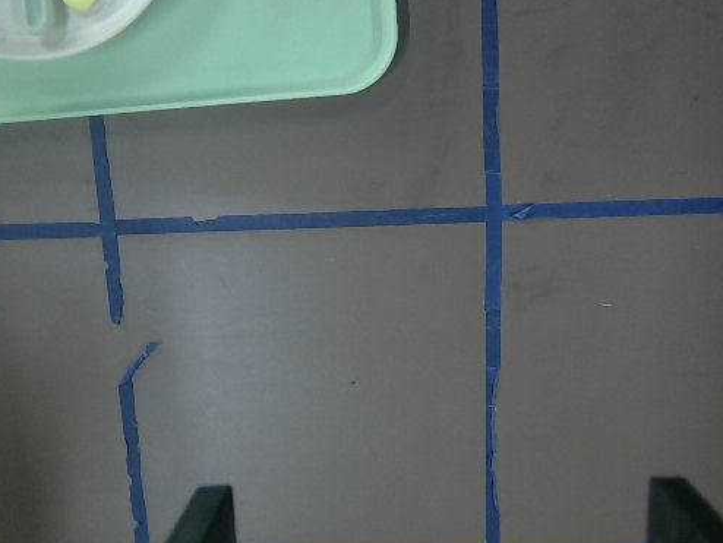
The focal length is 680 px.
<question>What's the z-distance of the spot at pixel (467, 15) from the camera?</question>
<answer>39.8 centimetres</answer>
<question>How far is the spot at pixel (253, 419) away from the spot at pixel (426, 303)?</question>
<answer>14.1 centimetres</answer>
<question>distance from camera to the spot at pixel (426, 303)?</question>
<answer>44.0 centimetres</answer>
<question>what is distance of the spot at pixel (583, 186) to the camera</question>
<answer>41.9 centimetres</answer>
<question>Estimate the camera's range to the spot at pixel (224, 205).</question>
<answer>43.2 centimetres</answer>
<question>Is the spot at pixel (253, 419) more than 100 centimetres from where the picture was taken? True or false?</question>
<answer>False</answer>
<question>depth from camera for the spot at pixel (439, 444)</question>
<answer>46.2 centimetres</answer>
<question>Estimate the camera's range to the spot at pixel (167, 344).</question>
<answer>45.5 centimetres</answer>
